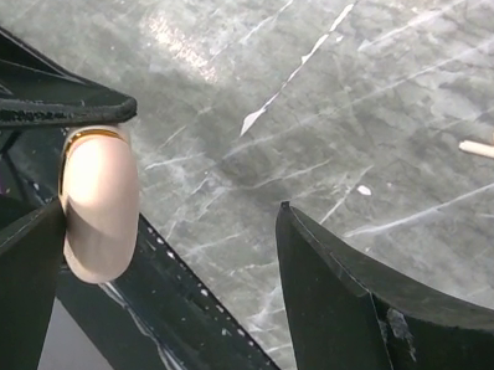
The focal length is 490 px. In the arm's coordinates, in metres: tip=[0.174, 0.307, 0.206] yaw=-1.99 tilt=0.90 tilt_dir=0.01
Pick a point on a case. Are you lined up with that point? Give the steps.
Case: pixel (98, 201)
Where the gripper would land, going straight down: (318, 161)
Gap right in the image ~ -0.017 m
Gap up in the image ~ 0.004 m
Image right, in the arm's axes = (cos(yaw), sin(yaw)) = (cos(-1.99), sin(-1.99)) = (-0.407, -0.913)
Image up, in the arm's axes = (-sin(yaw), cos(yaw)) = (0.913, -0.407)
Move = gap right * image right + gap up * image up = -0.017 * (-0.407, -0.913) + 0.004 * (0.913, -0.407) = (0.011, 0.014) m
Goal = tip + move = (0.174, 0.307) + (0.011, 0.014) = (0.185, 0.321) m
Length of the move = sqrt(0.011**2 + 0.014**2) = 0.018 m
Lined up (within 0.02 m)? 0.018 < 0.02, so yes
